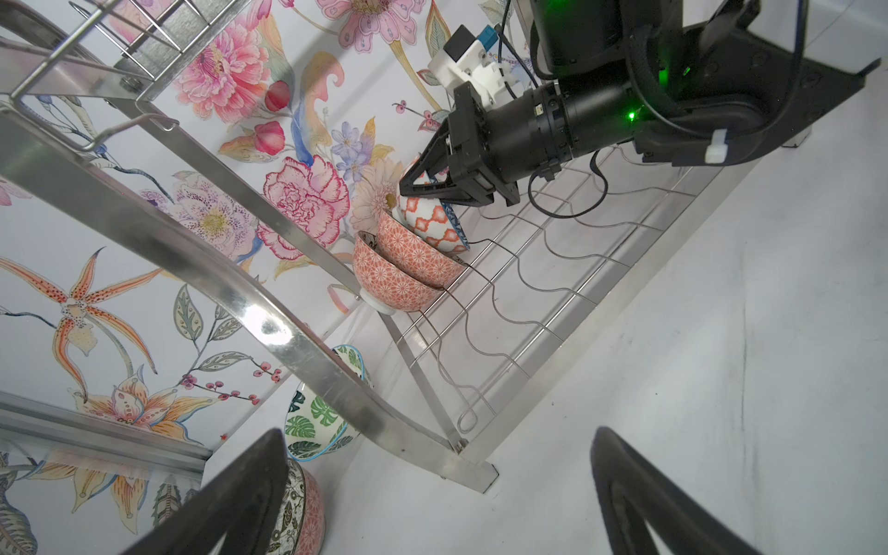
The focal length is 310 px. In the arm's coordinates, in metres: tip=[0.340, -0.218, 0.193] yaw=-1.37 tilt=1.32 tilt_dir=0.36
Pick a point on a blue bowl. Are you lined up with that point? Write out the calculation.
Blue bowl: pixel (433, 224)
Going straight down, the gripper lands at: (595, 534)
Error right in the picture ≈ -0.049 m
Error up in the picture ≈ 0.219 m
Picture right, in the arm's axes = (cos(yaw), sin(yaw)) = (cos(-1.37), sin(-1.37)) = (0.199, -0.980)
Picture up, in the arm's axes = (-sin(yaw), cos(yaw)) = (0.980, 0.199)
Move = error right × picture right + error up × picture up = -0.049 × (0.199, -0.980) + 0.219 × (0.980, 0.199) = (0.205, 0.092) m
New position = tip + move = (0.340, -0.218) + (0.205, 0.092) = (0.545, -0.126) m
Length of the move = √(0.205² + 0.092²) = 0.225 m
Lined up (within 0.02 m)? 0.225 ≥ 0.02, so no
